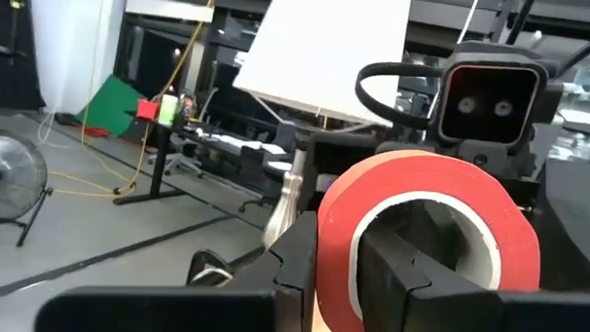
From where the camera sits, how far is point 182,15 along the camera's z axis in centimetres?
416.9

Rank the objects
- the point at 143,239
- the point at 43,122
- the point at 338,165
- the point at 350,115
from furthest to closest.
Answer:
the point at 43,122 → the point at 143,239 → the point at 350,115 → the point at 338,165

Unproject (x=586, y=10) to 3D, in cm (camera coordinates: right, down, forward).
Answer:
(237.2, -126.8, 250.6)

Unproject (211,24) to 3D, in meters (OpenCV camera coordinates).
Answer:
(-1.056, -1.794, 4.041)

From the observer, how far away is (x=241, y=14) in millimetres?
3912

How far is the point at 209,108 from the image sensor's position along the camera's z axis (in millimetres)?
4066

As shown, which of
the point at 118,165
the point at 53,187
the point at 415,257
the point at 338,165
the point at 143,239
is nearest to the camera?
the point at 415,257

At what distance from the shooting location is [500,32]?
277.0cm

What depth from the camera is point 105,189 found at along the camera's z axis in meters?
3.001

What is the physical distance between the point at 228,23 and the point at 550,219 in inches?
170.50

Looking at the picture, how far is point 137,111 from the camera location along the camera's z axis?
8.507 feet

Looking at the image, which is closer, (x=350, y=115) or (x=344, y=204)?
(x=344, y=204)

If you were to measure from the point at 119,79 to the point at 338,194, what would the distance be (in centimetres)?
505.7

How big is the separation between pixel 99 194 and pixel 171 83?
74.75 inches

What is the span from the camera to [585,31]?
260.2 cm

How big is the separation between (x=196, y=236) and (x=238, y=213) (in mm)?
735

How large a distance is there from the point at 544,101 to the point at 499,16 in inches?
133.15

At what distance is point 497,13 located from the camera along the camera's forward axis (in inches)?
109.48

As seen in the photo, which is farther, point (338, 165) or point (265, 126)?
point (265, 126)

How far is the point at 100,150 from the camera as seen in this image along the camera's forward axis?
4031 mm

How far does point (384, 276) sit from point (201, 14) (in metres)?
4.630

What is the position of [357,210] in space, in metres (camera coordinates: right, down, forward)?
(0.018, 0.013, 0.088)

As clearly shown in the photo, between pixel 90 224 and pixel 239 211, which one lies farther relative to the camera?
pixel 239 211
